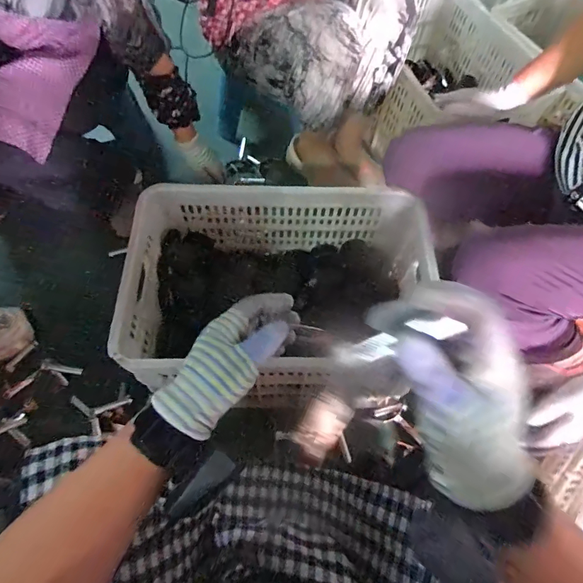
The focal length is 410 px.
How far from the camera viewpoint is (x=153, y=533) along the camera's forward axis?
0.393 m

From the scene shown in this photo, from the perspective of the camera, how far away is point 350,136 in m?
1.108

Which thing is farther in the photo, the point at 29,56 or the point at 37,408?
the point at 37,408

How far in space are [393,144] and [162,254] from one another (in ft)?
1.793

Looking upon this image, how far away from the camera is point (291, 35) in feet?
2.569

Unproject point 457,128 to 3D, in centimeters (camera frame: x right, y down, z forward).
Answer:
(33.9, -33.3, 84.5)

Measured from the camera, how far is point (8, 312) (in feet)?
2.915

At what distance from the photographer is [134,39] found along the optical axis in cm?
77.2

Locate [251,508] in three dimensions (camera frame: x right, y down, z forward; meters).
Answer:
(-0.051, 0.275, 0.524)

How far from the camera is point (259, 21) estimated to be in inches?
32.89

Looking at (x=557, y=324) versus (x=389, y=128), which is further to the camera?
(x=389, y=128)

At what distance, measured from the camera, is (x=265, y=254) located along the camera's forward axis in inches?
37.55

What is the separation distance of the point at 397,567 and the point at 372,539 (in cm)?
3.8

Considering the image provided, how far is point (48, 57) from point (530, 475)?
97.3 cm

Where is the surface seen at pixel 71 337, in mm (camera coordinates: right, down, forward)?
(-514, 106, 965)

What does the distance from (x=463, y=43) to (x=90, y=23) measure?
1034mm

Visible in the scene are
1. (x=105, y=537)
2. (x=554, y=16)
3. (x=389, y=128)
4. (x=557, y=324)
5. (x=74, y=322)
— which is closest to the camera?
(x=105, y=537)

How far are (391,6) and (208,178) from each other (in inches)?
20.44

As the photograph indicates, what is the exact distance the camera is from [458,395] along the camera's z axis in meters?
0.238

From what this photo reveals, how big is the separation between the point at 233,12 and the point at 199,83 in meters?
0.243

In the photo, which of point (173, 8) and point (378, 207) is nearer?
point (378, 207)

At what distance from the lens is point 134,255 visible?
703 millimetres

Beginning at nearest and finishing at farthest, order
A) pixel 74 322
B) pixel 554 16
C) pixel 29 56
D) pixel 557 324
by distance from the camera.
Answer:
1. pixel 557 324
2. pixel 29 56
3. pixel 74 322
4. pixel 554 16
